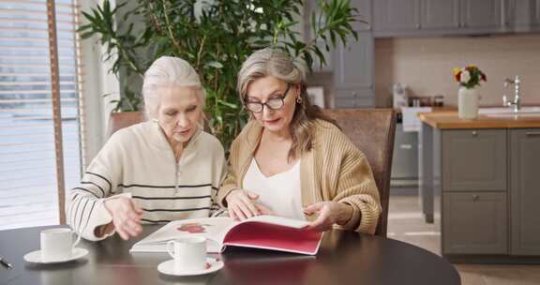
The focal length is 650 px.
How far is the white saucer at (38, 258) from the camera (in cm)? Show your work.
Endpoints: (23, 258), (88, 253)
Real size ≈ 15.2 cm
Apparent size = √((88 − 23)² + (258 − 253)²) = 65 px
Depth = focal length × real size ÷ apparent size = 650 × 15.2 ÷ 65 = 152.0 cm
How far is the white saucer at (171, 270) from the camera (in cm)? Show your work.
Endpoints: (157, 268), (224, 265)
Real size ≈ 14.4 cm
Apparent size = √((224 − 157)² + (268 − 265)²) = 67 px
Depth = focal length × real size ÷ apparent size = 650 × 14.4 ÷ 67 = 139.7 cm
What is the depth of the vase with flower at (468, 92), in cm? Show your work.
Endpoints: (467, 65), (473, 118)
Real size ≈ 34.3 cm
Apparent size = √((473 − 467)² + (118 − 65)²) = 53 px
Depth = focal length × real size ÷ apparent size = 650 × 34.3 ÷ 53 = 420.7 cm
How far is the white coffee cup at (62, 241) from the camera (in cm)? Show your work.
Endpoints: (40, 240), (79, 240)
Real size ≈ 8.9 cm
Apparent size = 79 − 40 = 39 px
Depth = focal length × real size ÷ apparent size = 650 × 8.9 ÷ 39 = 148.3 cm
